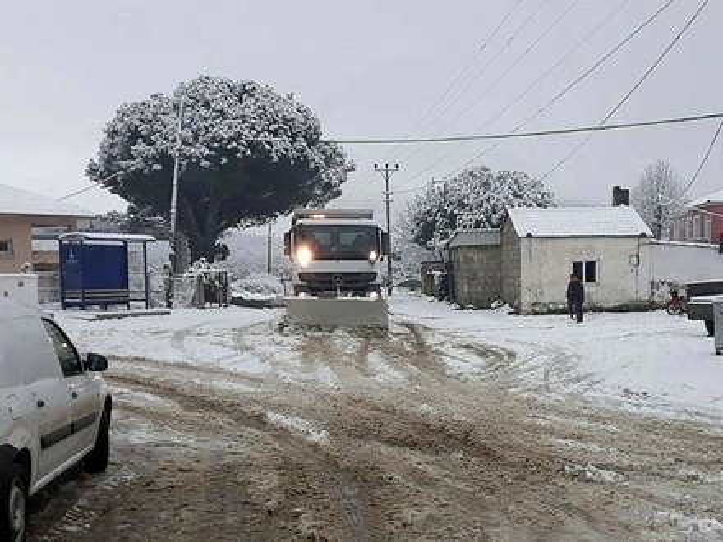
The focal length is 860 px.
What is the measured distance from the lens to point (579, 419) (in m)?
10.8

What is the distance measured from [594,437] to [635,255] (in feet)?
89.5

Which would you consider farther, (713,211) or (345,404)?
(713,211)

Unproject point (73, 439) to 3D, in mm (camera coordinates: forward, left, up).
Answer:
(6816, 2265, -1323)

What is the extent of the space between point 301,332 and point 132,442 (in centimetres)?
1265

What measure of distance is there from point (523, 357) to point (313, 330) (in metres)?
6.07

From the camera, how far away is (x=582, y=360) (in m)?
17.4

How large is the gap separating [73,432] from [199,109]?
145 ft

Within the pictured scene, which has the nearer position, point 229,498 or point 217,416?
point 229,498

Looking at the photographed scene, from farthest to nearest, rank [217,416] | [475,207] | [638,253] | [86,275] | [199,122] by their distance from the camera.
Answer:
[475,207] → [199,122] → [638,253] → [86,275] → [217,416]

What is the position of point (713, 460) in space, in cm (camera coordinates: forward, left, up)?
(835, -342, -184)

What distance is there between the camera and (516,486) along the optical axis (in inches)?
289

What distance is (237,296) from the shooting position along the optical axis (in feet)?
144

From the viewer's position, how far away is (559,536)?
596 cm

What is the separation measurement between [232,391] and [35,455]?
723 cm

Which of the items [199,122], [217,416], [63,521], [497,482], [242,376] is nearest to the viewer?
[63,521]

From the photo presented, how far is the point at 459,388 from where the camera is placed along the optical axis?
13678 millimetres

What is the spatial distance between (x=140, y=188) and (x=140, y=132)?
3.13 m

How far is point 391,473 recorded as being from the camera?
25.7ft

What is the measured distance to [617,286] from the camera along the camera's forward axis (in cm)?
3529

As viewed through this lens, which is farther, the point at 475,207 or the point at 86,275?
the point at 475,207

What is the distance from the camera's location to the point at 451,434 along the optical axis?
383 inches

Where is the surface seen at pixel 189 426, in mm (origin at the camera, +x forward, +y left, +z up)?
(10321, 2045, -1850)
